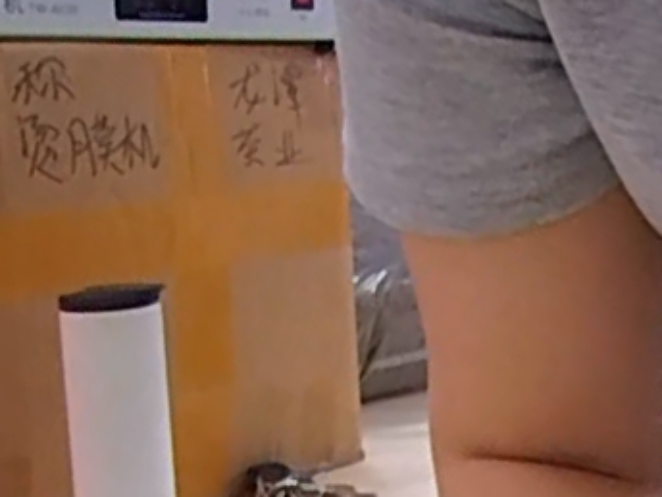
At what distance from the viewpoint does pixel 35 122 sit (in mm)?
802

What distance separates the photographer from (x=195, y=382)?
2.986 ft

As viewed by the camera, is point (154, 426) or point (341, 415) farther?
point (341, 415)

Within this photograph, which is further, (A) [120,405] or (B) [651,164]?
(A) [120,405]

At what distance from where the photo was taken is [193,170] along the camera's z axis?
0.91m

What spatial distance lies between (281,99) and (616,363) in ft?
2.22

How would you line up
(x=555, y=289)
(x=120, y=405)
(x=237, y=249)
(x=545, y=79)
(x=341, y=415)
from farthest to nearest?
1. (x=341, y=415)
2. (x=237, y=249)
3. (x=120, y=405)
4. (x=555, y=289)
5. (x=545, y=79)

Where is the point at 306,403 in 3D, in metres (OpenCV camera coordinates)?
(-0.022, 0.142, 1.010)

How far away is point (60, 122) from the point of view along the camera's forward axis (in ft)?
2.69

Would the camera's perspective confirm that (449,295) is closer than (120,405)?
Yes

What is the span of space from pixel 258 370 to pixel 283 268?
9.4cm

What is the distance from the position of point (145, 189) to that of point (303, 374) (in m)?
0.24

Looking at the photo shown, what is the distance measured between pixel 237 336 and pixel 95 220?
17.5cm

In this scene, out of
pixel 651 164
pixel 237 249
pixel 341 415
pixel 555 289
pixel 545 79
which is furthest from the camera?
pixel 341 415

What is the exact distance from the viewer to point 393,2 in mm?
273

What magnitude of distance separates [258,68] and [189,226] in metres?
0.16

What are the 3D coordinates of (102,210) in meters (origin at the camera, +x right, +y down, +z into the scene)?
(-0.177, -0.029, 0.846)

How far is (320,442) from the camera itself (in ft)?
3.36

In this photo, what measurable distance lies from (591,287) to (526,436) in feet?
0.17

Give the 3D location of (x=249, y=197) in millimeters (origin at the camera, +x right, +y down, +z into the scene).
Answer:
(-71, -44, 954)

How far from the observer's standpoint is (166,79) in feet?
2.91

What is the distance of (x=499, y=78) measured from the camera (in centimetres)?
27.2

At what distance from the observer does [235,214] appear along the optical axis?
37.07 inches
